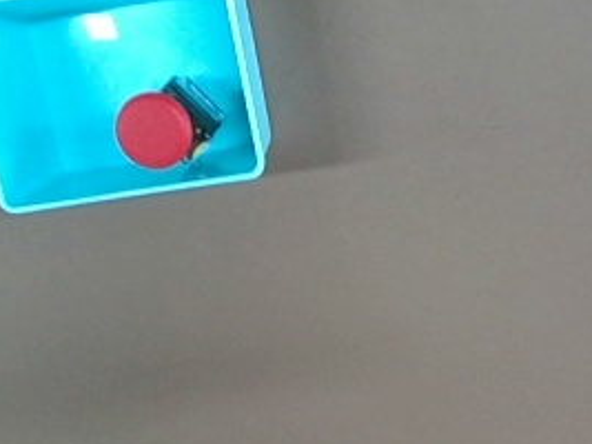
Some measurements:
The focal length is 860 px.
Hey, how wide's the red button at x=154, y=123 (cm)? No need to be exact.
Something like 4 centimeters.
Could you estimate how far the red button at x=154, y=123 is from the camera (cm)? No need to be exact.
43 centimeters from the camera.
